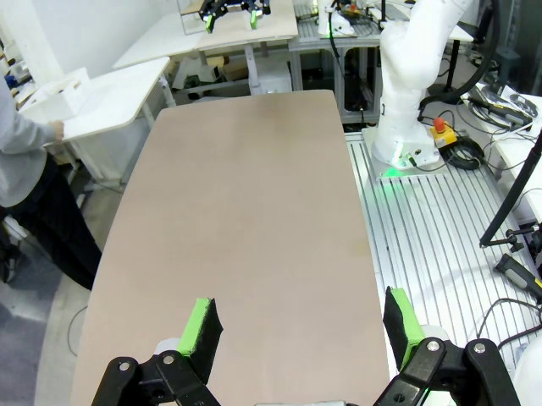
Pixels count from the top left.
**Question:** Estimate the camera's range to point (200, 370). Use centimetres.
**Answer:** Estimated at 10.0 cm.

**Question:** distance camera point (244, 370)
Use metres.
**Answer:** Looks like 0.466 m.

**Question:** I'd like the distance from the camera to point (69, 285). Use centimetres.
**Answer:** Point (69, 285) sits about 166.7 cm away.

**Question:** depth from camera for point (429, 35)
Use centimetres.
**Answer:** It's roughly 55.3 cm from the lens.

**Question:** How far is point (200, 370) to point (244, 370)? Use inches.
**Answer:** Roughly 16.7 in in a straight line.

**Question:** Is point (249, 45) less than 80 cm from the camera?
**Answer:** No.

